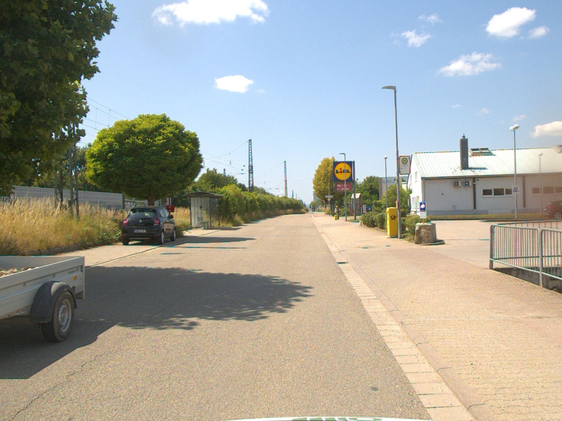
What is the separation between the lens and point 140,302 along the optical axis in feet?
30.5

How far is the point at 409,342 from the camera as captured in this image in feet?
21.1

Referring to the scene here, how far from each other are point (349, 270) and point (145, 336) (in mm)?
7456

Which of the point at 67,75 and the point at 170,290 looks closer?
the point at 170,290

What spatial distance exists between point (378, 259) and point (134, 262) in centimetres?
691

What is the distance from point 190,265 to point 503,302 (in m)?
8.64

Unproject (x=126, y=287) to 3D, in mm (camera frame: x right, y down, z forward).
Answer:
(-2966, 1407, 11058)

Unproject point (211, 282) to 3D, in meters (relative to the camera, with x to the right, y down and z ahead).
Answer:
(-1.40, 1.39, 11.57)

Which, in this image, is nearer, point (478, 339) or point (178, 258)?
point (478, 339)

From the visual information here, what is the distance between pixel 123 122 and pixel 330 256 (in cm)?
1421

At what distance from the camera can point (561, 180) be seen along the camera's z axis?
57.1 m

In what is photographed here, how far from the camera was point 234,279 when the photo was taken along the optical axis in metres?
11.9

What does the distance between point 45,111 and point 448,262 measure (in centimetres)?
1000

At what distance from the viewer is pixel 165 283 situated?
37.6 ft

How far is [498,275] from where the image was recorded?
1133 centimetres

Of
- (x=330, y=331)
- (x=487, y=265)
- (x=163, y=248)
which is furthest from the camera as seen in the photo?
(x=163, y=248)

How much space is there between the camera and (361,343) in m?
6.33

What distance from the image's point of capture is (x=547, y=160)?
60.3 meters

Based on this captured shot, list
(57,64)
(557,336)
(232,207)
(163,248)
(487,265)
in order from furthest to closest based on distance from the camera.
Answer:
(232,207)
(163,248)
(487,265)
(57,64)
(557,336)

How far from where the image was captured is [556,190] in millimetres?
57206

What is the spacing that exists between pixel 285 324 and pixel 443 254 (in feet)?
32.8

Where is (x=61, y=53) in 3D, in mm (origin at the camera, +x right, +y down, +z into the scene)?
(-4207, -2883, 11096)

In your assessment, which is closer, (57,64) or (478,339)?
(478,339)
